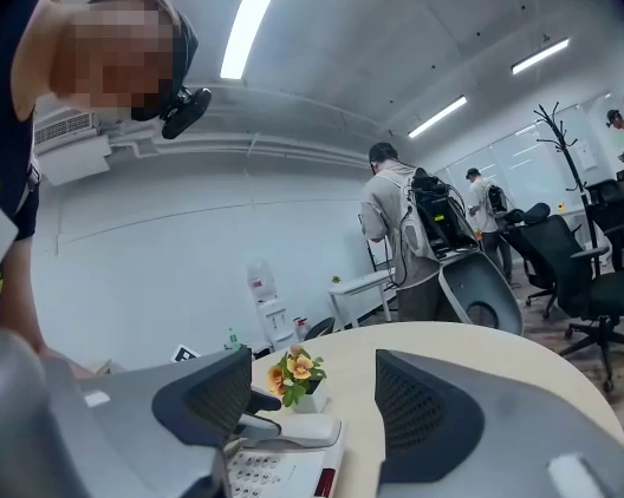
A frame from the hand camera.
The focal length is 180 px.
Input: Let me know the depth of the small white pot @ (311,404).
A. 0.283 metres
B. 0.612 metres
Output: A. 0.283 metres
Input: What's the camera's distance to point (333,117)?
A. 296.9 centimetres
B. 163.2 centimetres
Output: A. 296.9 centimetres
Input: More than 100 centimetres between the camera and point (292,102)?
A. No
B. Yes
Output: B. Yes
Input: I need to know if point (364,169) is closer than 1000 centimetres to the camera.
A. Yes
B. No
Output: A. Yes
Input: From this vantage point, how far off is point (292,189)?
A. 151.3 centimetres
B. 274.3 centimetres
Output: B. 274.3 centimetres
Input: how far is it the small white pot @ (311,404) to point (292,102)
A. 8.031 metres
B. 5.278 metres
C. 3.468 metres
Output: C. 3.468 metres
